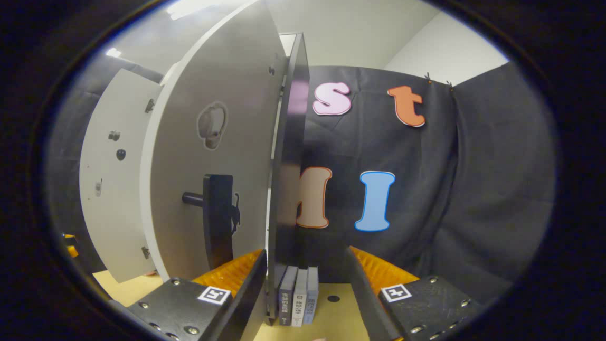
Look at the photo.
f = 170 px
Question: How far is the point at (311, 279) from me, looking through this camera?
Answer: roughly 42.0 cm

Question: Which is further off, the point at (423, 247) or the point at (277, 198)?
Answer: the point at (423, 247)

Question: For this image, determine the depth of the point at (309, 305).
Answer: roughly 35.1 cm

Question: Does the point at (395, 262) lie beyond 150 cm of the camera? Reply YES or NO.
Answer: NO

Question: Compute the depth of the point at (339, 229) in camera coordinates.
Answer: roughly 68.9 cm

